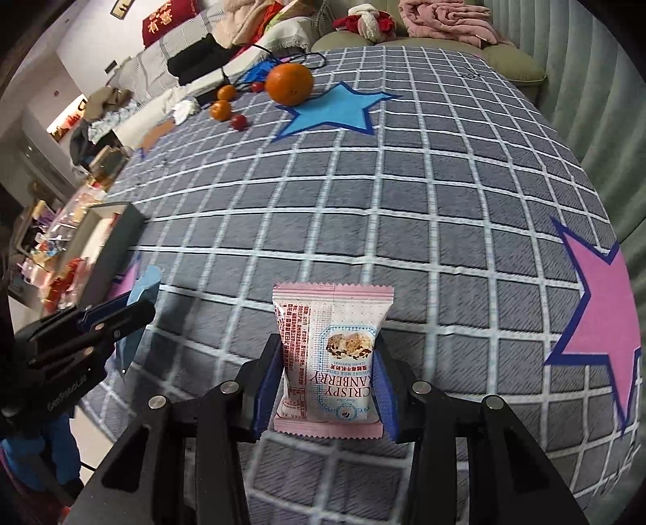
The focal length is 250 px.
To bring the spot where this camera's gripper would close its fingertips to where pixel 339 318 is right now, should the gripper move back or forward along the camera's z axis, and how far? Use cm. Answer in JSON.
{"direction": "back", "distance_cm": 2.0}

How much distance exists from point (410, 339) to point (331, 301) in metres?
0.06

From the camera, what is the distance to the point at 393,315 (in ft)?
0.46

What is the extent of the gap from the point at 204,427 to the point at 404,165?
0.21 m

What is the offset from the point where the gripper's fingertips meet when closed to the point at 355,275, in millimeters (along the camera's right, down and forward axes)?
(18, -37, 26)

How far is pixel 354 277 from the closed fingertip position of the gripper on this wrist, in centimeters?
4.7

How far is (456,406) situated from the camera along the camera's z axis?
0.07m

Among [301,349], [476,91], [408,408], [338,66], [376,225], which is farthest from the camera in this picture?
[338,66]

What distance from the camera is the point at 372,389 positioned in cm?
10.1

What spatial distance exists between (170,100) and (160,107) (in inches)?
4.35

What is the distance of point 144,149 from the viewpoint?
1.247 feet

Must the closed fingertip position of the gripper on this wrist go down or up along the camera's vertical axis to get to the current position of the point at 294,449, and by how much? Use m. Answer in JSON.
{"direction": "down", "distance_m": 0.061}

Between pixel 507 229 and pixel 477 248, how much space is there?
33 millimetres

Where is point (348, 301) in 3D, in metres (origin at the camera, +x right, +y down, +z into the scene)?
(0.010, 0.011, 0.111)

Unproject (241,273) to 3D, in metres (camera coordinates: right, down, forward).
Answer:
(-0.062, -0.002, 0.176)

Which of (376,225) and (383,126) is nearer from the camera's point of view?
(376,225)

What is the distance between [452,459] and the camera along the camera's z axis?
4.4 centimetres

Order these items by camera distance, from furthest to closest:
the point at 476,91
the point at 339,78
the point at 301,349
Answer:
the point at 339,78, the point at 476,91, the point at 301,349

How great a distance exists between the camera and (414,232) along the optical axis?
0.522 feet

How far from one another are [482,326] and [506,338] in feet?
0.06

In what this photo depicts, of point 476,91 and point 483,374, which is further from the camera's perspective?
point 476,91

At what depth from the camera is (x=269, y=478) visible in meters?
0.11

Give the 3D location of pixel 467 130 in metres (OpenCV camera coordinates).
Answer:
(0.148, -0.152, 0.196)

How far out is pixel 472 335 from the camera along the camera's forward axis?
12.3cm

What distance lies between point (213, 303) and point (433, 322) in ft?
0.49

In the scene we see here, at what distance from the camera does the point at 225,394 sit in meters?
0.07

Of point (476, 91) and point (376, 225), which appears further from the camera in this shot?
point (476, 91)
